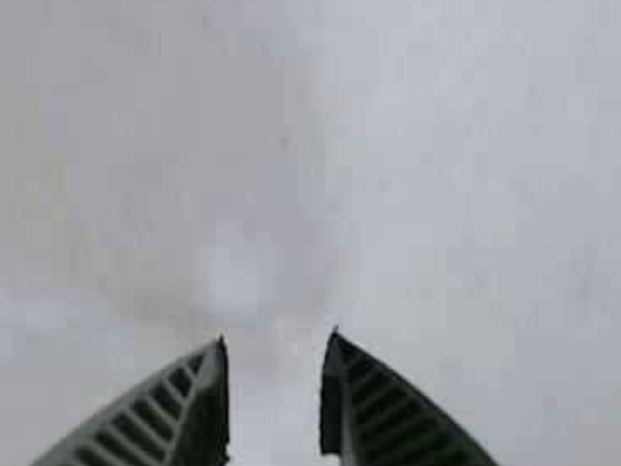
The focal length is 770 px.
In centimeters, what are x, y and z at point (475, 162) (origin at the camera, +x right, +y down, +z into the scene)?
(3.0, -1.3, 14.3)

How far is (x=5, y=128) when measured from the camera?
0.124 metres

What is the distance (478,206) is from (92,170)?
70 millimetres

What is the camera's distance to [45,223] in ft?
0.429

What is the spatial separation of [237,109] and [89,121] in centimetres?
2.5

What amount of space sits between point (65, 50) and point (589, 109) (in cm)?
9.4

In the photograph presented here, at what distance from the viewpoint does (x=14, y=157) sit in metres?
0.126

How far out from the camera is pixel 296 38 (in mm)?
130

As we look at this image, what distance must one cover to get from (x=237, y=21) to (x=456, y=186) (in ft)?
0.163

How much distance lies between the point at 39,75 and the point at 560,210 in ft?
0.314

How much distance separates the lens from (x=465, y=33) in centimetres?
13.8

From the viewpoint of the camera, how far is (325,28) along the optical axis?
0.430 ft

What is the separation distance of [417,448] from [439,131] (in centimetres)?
6.4

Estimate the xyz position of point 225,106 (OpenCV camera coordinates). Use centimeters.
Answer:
(-1.4, -2.2, 12.9)

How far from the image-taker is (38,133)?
12.5 cm

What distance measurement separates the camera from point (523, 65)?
0.141 m

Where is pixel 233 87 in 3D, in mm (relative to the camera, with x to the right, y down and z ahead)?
(-13, -25, 129)

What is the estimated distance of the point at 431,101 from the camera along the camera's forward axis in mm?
139
